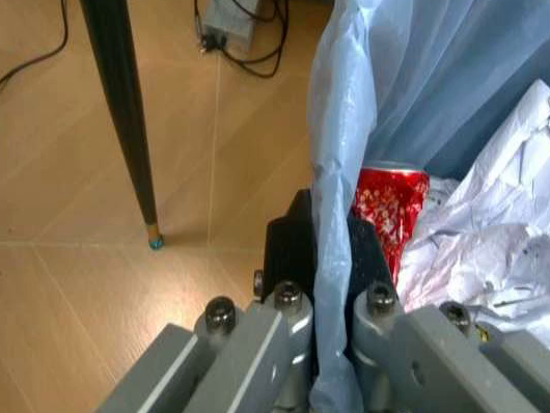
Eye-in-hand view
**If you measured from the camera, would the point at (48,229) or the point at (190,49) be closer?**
the point at (48,229)

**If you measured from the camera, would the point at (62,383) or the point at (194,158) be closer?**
the point at (62,383)

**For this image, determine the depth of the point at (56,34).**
923 mm

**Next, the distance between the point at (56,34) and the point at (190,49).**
352 mm

